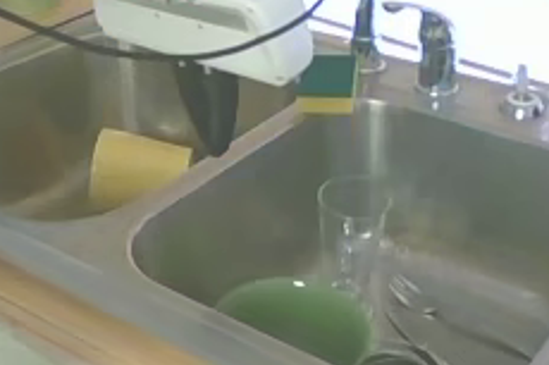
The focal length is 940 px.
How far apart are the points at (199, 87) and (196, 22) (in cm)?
6.9
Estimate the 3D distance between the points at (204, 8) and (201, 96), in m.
0.091
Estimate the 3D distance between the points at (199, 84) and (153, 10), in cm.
6.9
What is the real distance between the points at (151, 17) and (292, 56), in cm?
13.1
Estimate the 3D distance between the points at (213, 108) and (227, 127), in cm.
2.8
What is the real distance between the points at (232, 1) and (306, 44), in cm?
6.6
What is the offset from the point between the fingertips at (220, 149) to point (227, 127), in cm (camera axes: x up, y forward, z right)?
1.9, -1.9, 0.8
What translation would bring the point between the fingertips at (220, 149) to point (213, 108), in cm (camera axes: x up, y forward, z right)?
3.5, -4.0, -0.1
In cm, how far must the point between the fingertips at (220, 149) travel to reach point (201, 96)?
6.0
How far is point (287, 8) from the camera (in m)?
0.657
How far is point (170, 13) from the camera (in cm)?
71.0
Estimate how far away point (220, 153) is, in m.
0.774
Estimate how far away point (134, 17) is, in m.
0.740
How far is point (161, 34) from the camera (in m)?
0.729
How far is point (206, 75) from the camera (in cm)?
73.1
